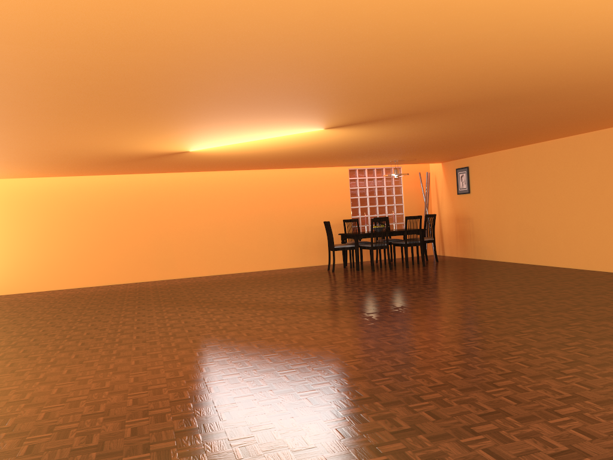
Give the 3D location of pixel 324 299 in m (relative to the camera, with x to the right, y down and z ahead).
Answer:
(0.20, 0.75, 5.69)

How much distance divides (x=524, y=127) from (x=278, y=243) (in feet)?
15.6

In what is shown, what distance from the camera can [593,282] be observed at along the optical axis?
5.71m

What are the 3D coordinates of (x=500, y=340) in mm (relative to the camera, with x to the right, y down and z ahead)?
(1296, 737, 3541)

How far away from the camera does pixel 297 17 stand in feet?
7.04

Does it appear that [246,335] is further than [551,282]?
No

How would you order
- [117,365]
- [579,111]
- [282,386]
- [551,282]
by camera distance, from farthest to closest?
[551,282], [579,111], [117,365], [282,386]

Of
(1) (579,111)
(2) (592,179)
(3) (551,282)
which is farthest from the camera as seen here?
(2) (592,179)

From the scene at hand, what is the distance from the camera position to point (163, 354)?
3.75 metres

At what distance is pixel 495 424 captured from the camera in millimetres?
2203

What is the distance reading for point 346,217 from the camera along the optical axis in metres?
9.68

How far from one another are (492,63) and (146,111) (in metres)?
2.30

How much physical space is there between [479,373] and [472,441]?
0.88 metres

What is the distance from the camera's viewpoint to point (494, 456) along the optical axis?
193 centimetres

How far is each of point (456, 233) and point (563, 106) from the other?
196 inches

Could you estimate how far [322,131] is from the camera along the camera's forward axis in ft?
16.9

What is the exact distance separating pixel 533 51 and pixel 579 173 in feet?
14.8

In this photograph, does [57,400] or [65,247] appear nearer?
[57,400]

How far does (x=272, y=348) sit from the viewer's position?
3.72 m

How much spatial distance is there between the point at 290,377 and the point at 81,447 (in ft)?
3.84

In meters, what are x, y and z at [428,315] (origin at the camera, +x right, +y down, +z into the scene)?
(1.04, 0.73, 4.49)

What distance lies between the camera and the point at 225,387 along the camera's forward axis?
2.91 metres

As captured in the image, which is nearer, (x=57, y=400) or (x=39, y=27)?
(x=39, y=27)
